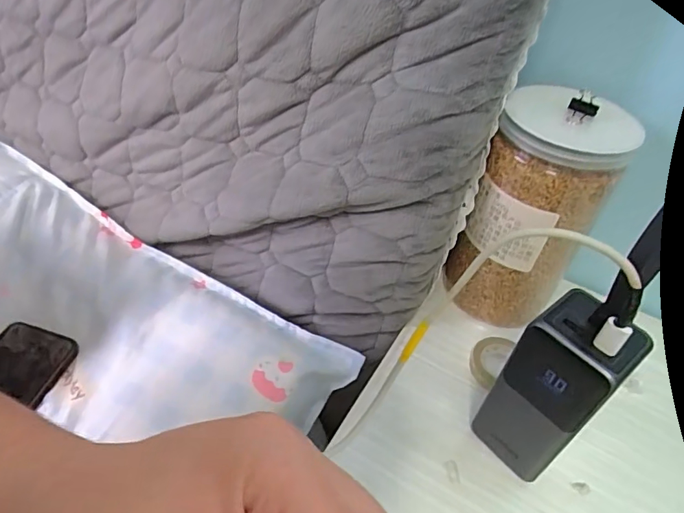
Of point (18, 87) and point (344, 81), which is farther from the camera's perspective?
point (18, 87)

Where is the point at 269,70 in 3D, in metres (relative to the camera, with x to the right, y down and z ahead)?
(-0.055, -0.139, 0.368)

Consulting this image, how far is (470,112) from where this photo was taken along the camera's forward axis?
0.329 m

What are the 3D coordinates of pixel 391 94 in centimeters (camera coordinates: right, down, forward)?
(3.4, -11.2, 34.1)

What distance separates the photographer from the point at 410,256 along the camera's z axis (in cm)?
39.2

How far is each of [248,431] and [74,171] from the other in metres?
0.510

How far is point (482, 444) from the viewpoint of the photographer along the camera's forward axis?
14.12 inches

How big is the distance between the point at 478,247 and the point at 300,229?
15.1cm

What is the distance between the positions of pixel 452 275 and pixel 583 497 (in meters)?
0.196

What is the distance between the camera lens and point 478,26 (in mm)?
306

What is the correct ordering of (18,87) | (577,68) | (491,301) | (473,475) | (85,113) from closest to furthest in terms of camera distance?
(473,475), (577,68), (491,301), (85,113), (18,87)

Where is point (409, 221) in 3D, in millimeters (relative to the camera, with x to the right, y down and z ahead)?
(52, -27, 376)

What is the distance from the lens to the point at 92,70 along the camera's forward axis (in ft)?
1.540

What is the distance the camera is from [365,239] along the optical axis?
39.9 centimetres

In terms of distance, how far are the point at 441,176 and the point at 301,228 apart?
0.444 feet

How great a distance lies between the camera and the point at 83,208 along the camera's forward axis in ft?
1.759

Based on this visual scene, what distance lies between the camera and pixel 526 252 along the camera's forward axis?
377 millimetres

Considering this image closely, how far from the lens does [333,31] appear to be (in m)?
0.332

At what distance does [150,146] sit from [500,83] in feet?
1.081

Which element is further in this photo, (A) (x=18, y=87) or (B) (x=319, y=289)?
(A) (x=18, y=87)

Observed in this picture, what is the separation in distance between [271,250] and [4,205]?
0.946 ft

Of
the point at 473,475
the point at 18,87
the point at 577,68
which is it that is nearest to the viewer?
the point at 473,475

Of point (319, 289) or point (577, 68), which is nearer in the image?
point (577, 68)
